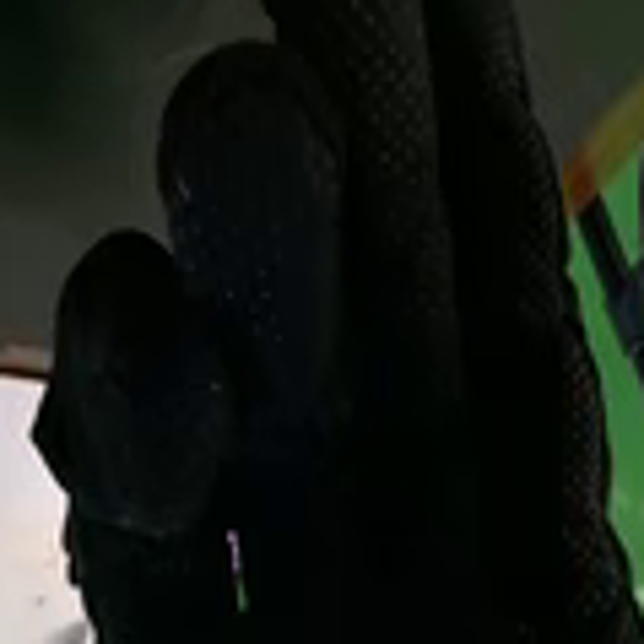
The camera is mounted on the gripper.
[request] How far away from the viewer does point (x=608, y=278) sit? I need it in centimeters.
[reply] 44.4 cm
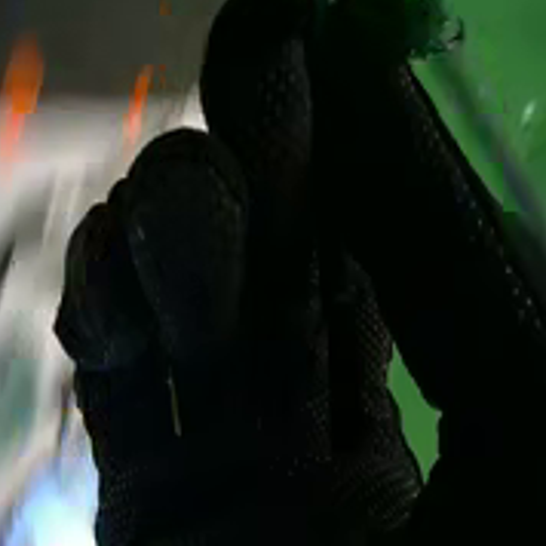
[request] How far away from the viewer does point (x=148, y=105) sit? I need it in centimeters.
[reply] 22.4 cm
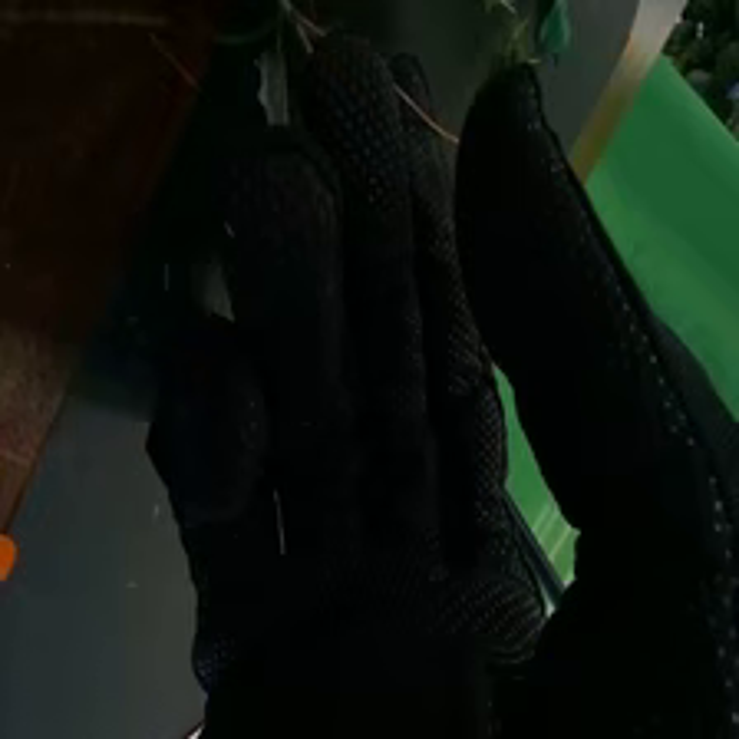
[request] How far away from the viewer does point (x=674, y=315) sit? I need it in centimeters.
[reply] 106.5 cm
